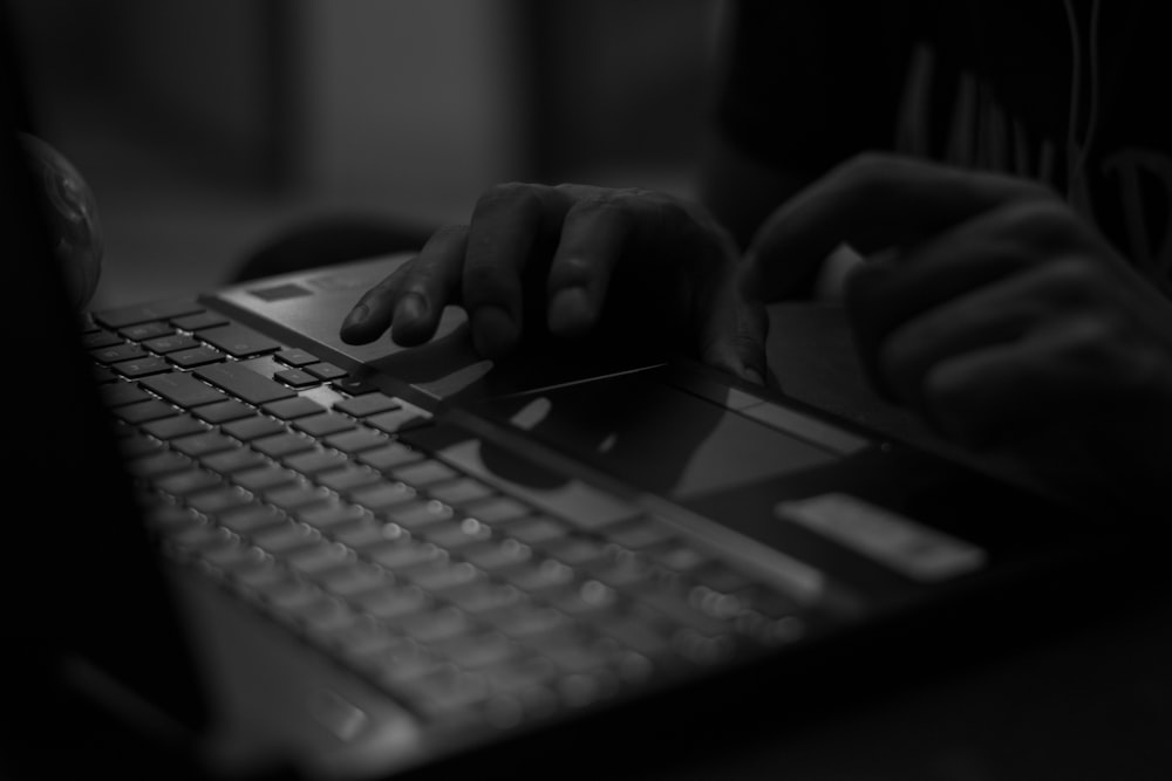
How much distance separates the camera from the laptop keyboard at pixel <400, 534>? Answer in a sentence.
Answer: Measured from the camera, the laptop keyboard at pixel <400, 534> is 70.8 cm away.
